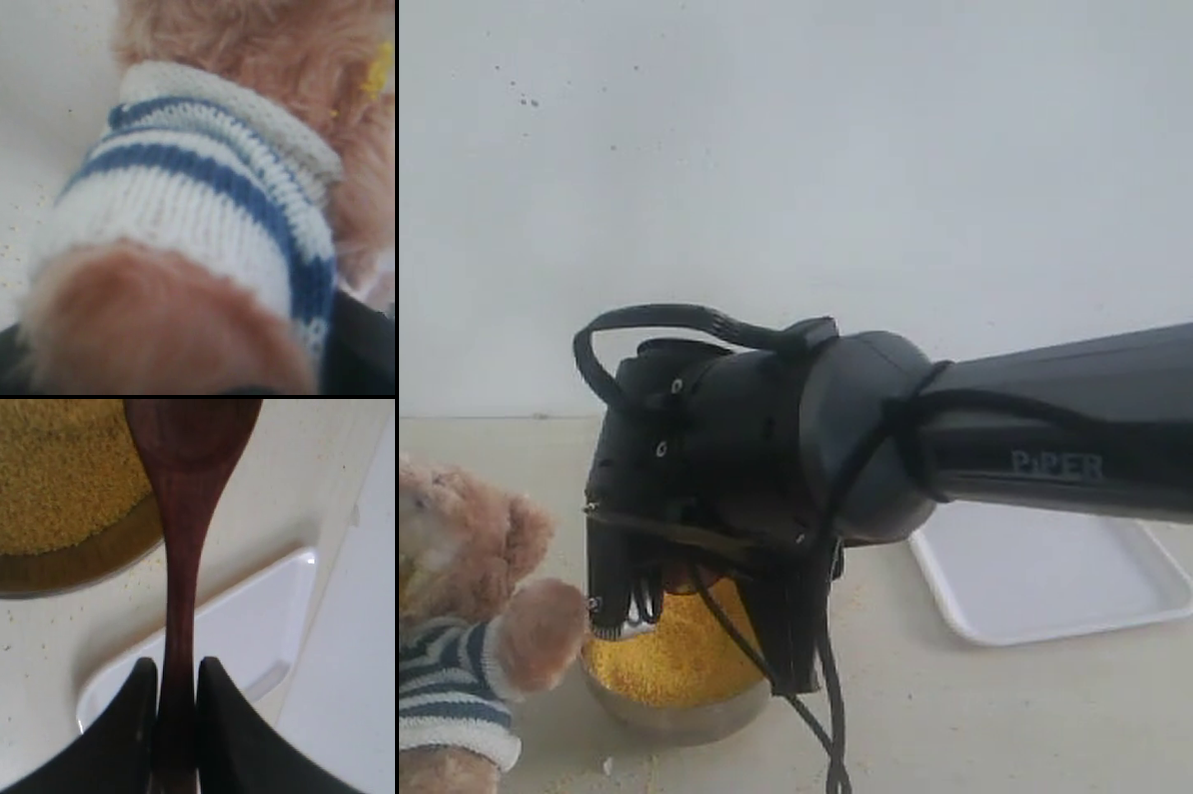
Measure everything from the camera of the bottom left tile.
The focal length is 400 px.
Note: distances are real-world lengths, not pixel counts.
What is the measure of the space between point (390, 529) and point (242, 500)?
0.629ft

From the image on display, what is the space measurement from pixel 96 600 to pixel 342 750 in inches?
16.54

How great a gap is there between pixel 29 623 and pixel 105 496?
0.099m

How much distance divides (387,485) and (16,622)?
349 mm

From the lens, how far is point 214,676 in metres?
0.106

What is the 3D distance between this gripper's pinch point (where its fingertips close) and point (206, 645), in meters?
0.239

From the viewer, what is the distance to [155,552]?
257 mm

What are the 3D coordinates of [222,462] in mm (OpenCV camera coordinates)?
(6, -33, 100)

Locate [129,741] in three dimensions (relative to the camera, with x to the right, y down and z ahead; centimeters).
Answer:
(-1.3, 2.7, 7.6)

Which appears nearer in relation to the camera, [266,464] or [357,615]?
[266,464]

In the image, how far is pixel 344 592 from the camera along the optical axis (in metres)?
0.464

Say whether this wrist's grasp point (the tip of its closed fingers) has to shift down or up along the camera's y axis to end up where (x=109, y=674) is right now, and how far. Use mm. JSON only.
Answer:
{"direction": "down", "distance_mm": 28}

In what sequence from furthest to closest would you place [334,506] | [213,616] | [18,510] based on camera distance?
[334,506] > [213,616] > [18,510]

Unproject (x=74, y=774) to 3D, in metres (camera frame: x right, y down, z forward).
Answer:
(-0.019, 0.027, 0.064)

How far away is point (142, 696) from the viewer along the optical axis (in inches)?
3.67

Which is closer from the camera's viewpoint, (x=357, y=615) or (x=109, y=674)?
(x=109, y=674)

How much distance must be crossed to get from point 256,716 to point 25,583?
90 millimetres

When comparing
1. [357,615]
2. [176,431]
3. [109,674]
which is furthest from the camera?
[357,615]

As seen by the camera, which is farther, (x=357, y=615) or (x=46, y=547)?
(x=357, y=615)

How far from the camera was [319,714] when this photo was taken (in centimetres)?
54.4

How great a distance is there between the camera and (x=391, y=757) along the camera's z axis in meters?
0.476

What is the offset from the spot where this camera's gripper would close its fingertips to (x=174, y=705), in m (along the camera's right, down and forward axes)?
(0.000, -0.001, -0.022)

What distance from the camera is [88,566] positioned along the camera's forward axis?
153 millimetres

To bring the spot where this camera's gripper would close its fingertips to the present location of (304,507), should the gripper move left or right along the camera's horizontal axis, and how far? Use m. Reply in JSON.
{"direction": "right", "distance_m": 0.098}

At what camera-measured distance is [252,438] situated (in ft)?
0.866

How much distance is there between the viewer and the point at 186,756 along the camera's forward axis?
0.099 meters
